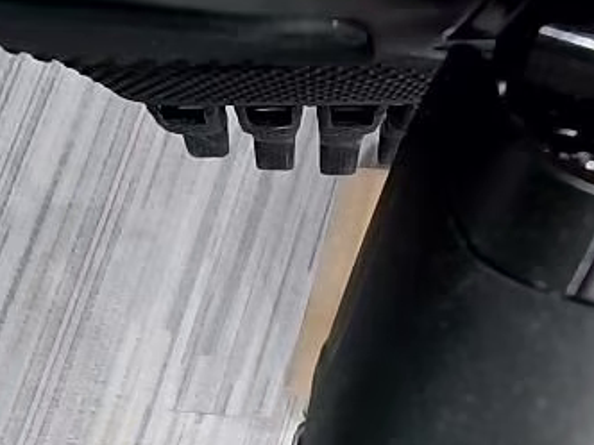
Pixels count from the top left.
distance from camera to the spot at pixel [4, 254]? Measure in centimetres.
68.5

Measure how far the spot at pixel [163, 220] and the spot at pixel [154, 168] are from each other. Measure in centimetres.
8.3

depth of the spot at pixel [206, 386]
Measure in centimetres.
99.1

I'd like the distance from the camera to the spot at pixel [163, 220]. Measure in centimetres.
85.1

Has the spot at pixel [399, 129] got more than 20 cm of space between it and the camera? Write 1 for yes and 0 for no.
0

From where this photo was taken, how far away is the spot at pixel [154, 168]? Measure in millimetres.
823

